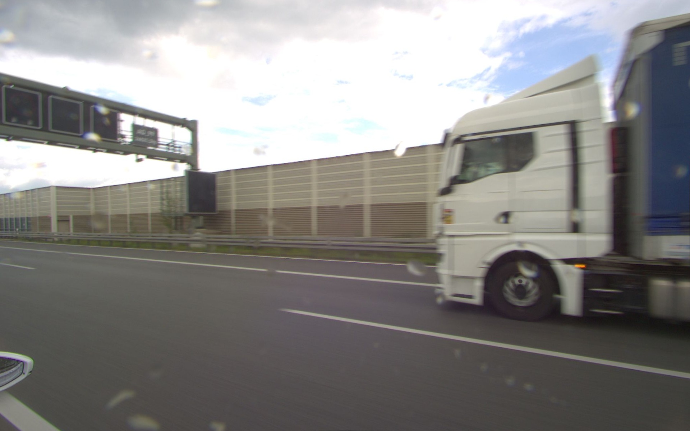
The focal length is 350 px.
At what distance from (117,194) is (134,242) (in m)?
13.8

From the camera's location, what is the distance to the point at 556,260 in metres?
5.51

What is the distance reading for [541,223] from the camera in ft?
17.7

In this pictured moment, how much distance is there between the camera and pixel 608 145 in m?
4.98

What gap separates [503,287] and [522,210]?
1.25 m

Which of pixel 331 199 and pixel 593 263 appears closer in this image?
pixel 593 263

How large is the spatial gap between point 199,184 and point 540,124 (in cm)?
2455

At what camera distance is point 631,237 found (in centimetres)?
485

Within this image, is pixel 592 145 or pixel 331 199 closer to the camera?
pixel 592 145

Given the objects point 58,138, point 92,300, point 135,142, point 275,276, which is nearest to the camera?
point 92,300

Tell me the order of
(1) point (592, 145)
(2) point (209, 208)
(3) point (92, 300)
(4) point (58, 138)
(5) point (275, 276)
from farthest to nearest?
(2) point (209, 208), (4) point (58, 138), (5) point (275, 276), (3) point (92, 300), (1) point (592, 145)

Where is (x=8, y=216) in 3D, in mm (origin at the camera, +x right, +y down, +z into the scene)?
(-44146, -671, 46252)

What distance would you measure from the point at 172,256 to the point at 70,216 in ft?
103

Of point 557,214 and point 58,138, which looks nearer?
point 557,214

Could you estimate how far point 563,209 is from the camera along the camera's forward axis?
5235 mm

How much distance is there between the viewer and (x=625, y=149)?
4.85 metres

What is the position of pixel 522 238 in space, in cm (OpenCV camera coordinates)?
(279, 24, 557)

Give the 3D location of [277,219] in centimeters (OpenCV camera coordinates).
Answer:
(-490, -18, 2529)

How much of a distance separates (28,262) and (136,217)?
22874mm

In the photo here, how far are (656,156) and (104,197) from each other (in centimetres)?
4677

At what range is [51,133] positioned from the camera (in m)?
18.9

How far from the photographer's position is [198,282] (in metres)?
9.43

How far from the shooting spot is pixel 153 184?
3409 cm
